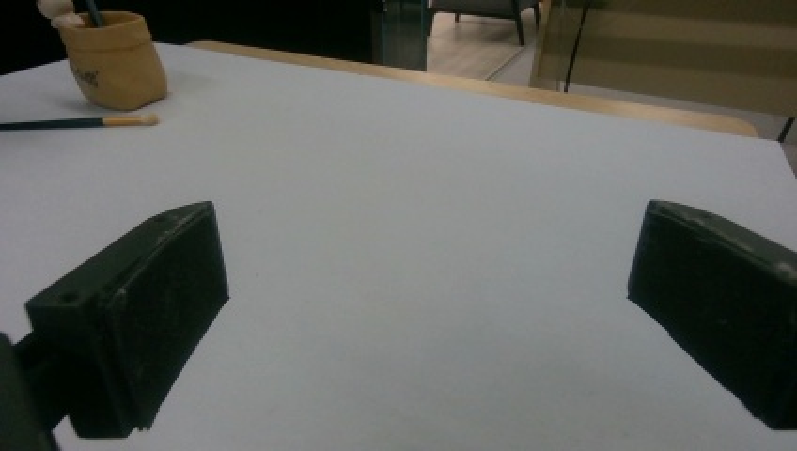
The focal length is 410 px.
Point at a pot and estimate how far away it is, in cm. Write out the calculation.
Pixel: (113, 61)
Opposite edges: (73, 77), (152, 48)
Span in pixels = sqrt((152 - 73)^2 + (77 - 48)^2) = 84 px
Real span ≈ 8.0 cm
Depth = focal length * real span / span in pixels = 410 * 8.0 / 84 = 39.0 cm
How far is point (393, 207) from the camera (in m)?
0.268
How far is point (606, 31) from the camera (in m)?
1.325
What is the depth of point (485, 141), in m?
0.339
